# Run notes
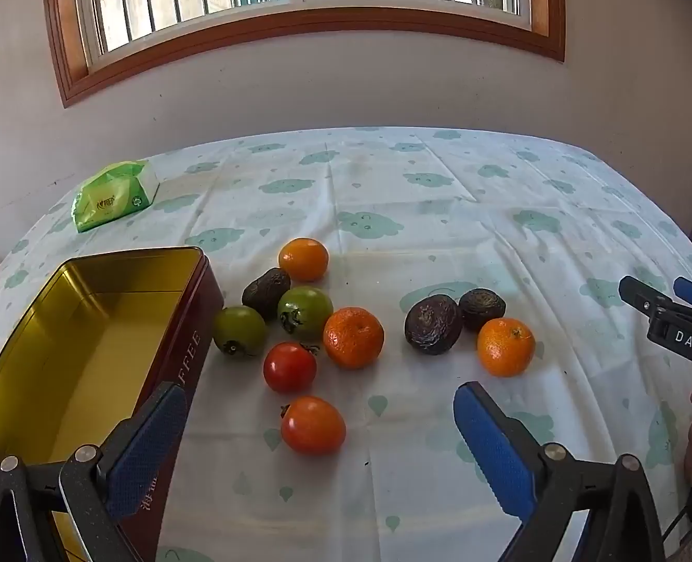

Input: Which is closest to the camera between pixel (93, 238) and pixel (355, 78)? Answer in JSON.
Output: {"value": "pixel (93, 238)"}
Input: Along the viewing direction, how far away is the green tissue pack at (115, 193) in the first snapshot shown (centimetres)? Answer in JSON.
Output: {"value_cm": 35.9}
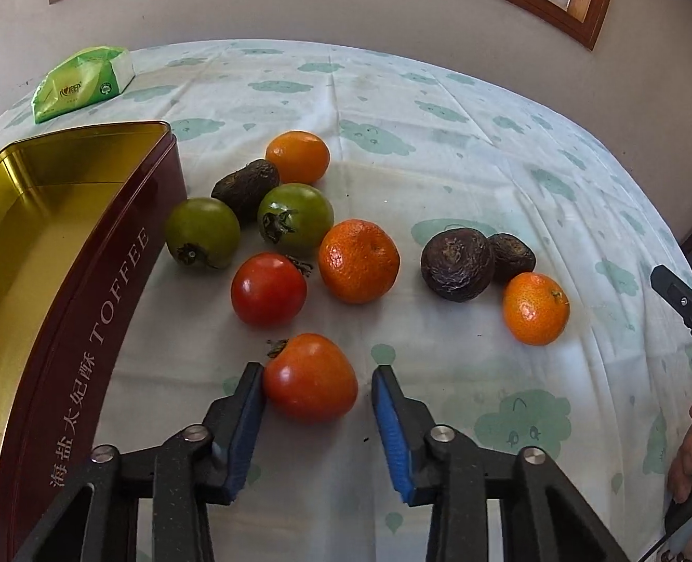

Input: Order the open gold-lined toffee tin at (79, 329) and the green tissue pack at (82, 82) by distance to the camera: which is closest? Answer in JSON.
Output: {"value": "open gold-lined toffee tin"}
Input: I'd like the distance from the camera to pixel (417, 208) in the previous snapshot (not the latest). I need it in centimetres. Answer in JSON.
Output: {"value_cm": 34.5}
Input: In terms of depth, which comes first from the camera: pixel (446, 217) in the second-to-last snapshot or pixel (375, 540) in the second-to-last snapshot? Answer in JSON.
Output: {"value": "pixel (375, 540) in the second-to-last snapshot"}
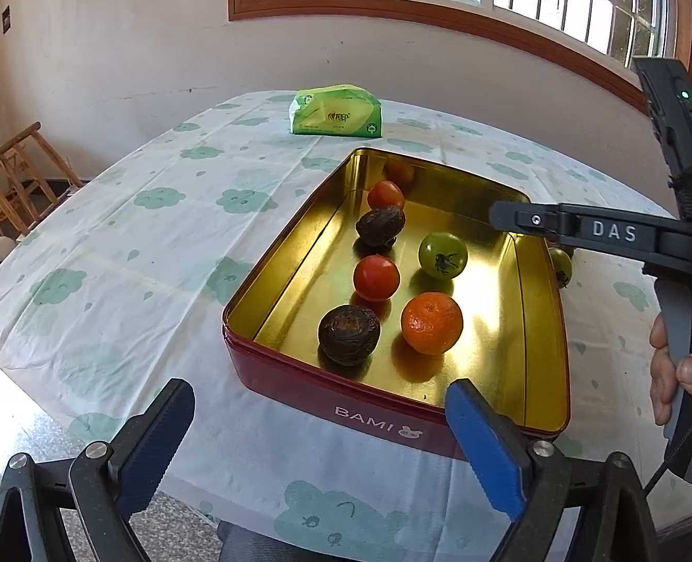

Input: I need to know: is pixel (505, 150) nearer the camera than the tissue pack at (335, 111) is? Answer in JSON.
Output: {"value": false}
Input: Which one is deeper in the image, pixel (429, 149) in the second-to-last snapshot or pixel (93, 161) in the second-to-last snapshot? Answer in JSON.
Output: {"value": "pixel (429, 149) in the second-to-last snapshot"}
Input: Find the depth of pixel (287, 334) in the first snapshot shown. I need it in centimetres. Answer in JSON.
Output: {"value_cm": 22.0}
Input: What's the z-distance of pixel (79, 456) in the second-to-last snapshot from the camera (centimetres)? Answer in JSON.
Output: {"value_cm": 7.9}
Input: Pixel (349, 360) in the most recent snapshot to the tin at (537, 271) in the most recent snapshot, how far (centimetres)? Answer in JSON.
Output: {"value_cm": 15.7}
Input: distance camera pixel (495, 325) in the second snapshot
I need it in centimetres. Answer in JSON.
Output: {"value_cm": 16.1}
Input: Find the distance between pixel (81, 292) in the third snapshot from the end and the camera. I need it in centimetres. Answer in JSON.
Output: {"value_cm": 24.5}
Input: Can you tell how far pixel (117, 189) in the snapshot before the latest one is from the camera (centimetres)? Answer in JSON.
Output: {"value_cm": 17.3}
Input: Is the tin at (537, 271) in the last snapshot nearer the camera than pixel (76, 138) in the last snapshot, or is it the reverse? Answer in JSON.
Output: {"value": "tin at (537, 271) in the last snapshot"}
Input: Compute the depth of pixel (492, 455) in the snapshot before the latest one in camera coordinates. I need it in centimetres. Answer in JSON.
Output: {"value_cm": 7.3}
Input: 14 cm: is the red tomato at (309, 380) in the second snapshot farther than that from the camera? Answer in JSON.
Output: {"value": false}
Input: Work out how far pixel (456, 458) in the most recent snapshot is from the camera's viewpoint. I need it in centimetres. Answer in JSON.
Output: {"value_cm": 14.5}
